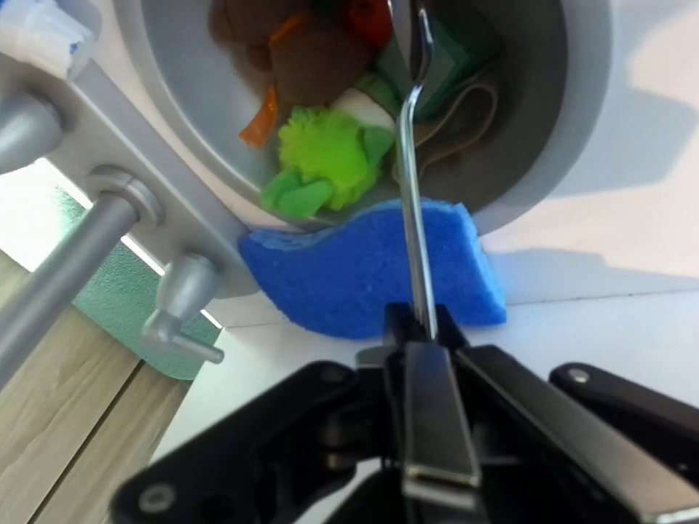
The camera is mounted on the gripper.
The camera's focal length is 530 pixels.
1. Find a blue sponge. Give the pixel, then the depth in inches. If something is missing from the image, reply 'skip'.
355,269, 8.9 in
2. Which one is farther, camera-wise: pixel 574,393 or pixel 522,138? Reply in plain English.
My answer is pixel 522,138.
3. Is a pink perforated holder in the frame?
Nope
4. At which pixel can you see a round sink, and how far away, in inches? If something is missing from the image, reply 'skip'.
588,95, 5.9 in
